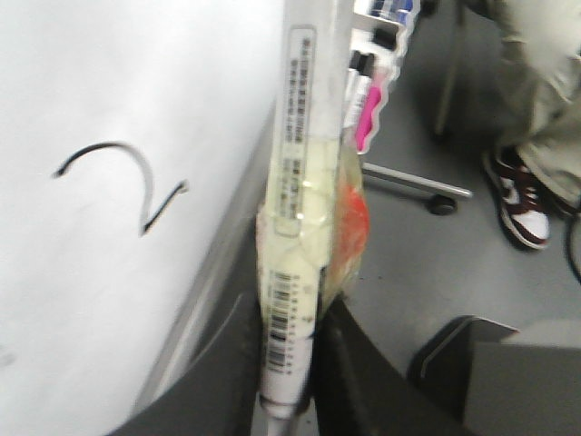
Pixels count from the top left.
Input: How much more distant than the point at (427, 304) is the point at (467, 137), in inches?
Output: 8.3 in
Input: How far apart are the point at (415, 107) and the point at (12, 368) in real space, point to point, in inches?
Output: 53.1 in
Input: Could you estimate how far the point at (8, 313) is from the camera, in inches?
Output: 7.7 in
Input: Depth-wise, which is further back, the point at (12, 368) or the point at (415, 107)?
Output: the point at (415, 107)
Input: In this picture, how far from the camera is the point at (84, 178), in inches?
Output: 8.6 in
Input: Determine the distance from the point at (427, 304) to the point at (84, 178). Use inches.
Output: 41.2 in
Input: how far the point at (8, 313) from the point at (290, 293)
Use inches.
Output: 6.1 in
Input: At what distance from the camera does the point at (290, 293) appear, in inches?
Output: 4.0 in
